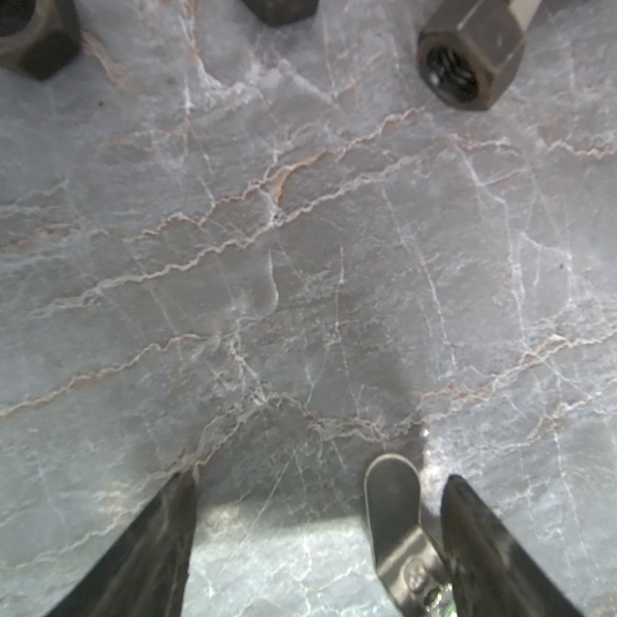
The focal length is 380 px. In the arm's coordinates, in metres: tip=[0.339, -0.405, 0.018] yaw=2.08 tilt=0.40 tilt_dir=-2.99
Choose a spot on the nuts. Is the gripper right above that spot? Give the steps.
Nuts: pixel (7, 10)
Spot straight below the gripper: (308, 472)
Error right in the image ≈ -0.066 m
Error up in the image ≈ 0.104 m
Image right, in the arm's axes = (cos(yaw), sin(yaw)) = (cos(2.08), sin(2.08)) = (-0.487, 0.873)
Image up, in the arm's axes = (-sin(yaw), cos(yaw)) = (-0.873, -0.487)
Move = error right × image right + error up × image up = -0.066 × (-0.487, 0.873) + 0.104 × (-0.873, -0.487) = (-0.059, -0.108) m
Target = tip + move = (0.339, -0.405) + (-0.059, -0.108) = (0.280, -0.513) m
Length of the move = √((-0.059)² + (-0.108)²) = 0.123 m
Lined up (within 0.02 m)? 0.123 ≥ 0.02, so no
